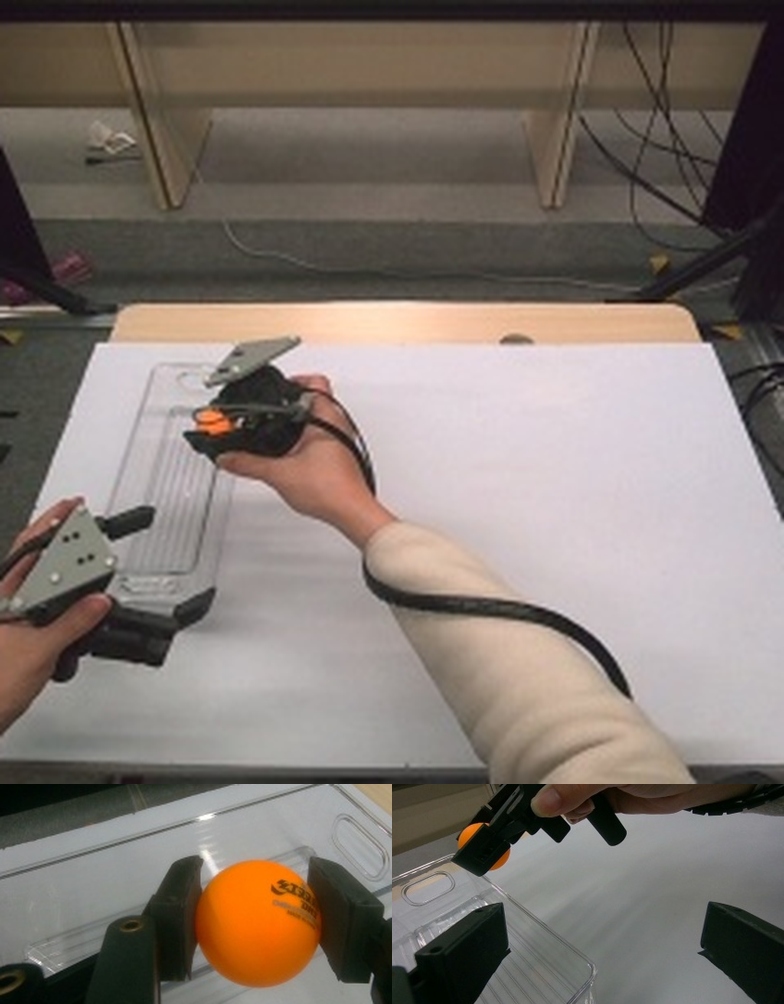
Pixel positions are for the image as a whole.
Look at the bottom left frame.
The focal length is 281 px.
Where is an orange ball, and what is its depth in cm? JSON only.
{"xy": [256, 921], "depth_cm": 7.5}
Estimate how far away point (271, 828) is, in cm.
23.6
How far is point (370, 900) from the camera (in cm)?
7.1
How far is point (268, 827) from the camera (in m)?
0.23
